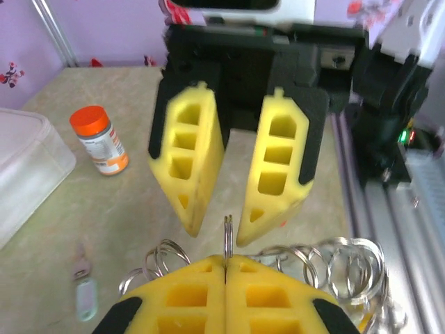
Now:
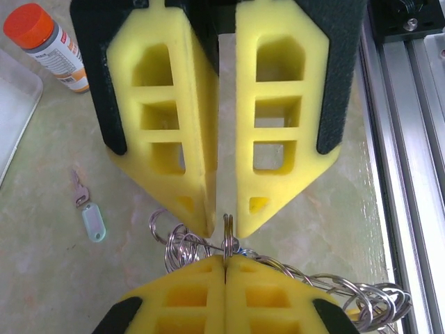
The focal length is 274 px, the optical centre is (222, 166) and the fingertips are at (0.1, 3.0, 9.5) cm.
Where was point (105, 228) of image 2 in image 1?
[96, 307]
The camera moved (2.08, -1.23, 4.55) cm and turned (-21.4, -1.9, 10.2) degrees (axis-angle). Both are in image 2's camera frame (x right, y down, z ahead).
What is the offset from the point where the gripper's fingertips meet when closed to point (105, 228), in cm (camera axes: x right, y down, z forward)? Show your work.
Match in image 1: (96, 307)
Lens distortion: small
Without the rotation = (96, 307) rotated by (21.4, 1.9, -10.2) degrees = (136, 210)
Parallax in x = 136 - 105 = 31 px
Pixels from centre = 136 - 222 = -86 px
Depth = (focal length × move right - pixels from centre × move ahead) / parallax = (274 × 2.08 - (-86) × 4.55) / 31 = (569.92 - (-391.3)) / 31 = 961.22 / 31 = 31.0 cm
Right of the camera ≈ -13.4 cm
Down from the camera ≈ 7.0 cm
Offset = (right, down, depth) - fingertips = (-13.4, 7.0, 31.0) - (0.1, 3.0, 9.5) = (-13.5, 4.0, 21.5) cm
Between the fingers? no
